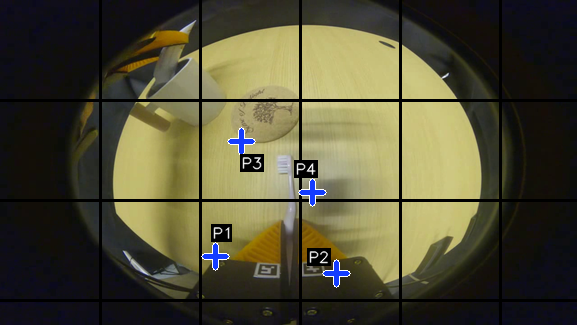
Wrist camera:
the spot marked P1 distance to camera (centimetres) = 18.1
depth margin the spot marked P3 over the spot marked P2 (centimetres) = 12.7
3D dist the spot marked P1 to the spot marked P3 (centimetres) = 20.4
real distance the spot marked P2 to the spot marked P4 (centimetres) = 11.2
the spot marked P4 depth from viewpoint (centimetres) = 16.7
